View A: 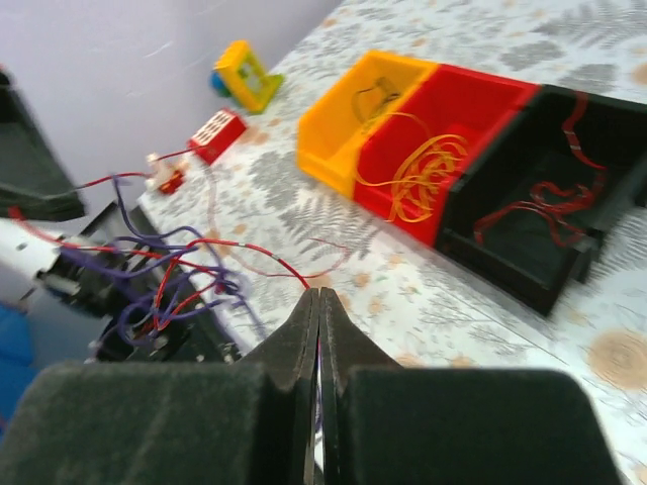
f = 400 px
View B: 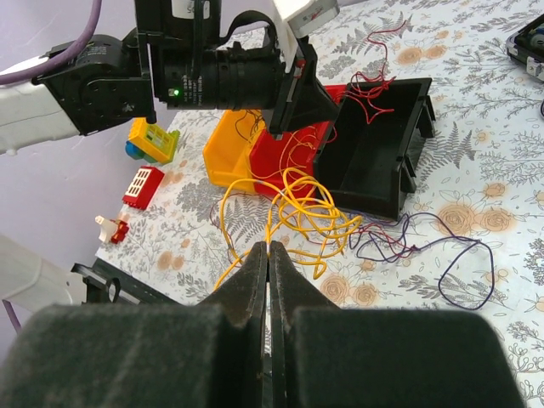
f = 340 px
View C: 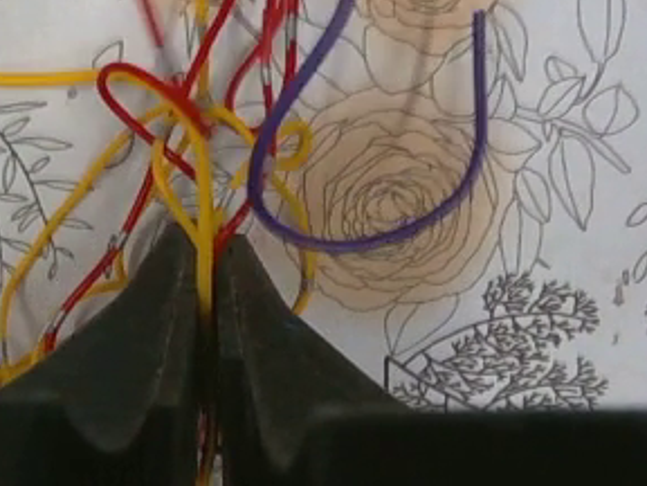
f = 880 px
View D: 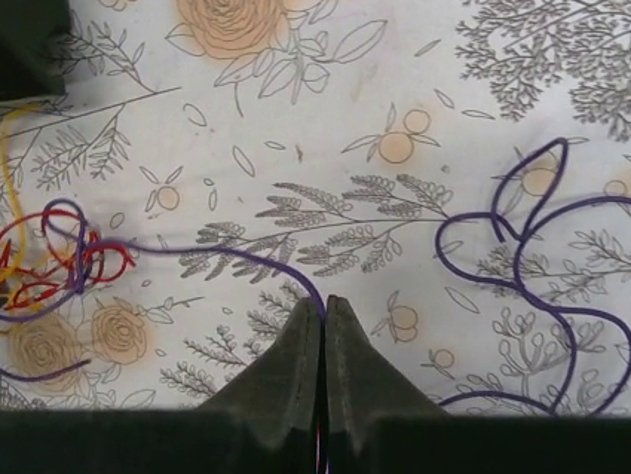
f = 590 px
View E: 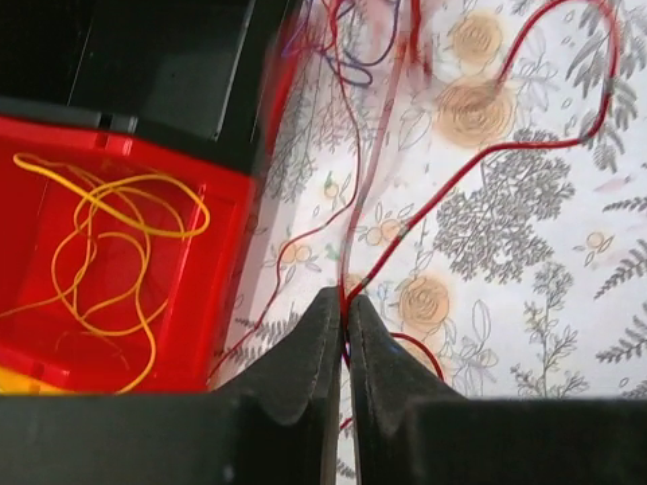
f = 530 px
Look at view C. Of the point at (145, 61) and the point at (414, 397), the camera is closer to the point at (414, 397).
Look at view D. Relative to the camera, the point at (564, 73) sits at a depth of 175 mm.
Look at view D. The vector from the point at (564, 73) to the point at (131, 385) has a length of 205 mm.
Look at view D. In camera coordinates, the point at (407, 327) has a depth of 207 mm.
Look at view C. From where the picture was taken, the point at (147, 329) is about 98 mm away.
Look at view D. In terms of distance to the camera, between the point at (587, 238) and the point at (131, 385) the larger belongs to the point at (131, 385).
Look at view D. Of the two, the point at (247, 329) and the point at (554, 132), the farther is the point at (247, 329).
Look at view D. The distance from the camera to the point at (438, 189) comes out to 194 mm.
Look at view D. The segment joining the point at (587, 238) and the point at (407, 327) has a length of 67 mm.
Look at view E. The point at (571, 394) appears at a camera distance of 244 mm.
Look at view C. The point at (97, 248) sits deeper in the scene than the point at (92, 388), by 67 mm.
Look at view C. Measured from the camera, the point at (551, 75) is 153 mm away.
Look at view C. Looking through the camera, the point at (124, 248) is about 149 mm away.
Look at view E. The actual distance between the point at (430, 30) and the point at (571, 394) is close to 206 mm.
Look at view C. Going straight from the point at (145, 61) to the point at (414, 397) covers 79 mm.
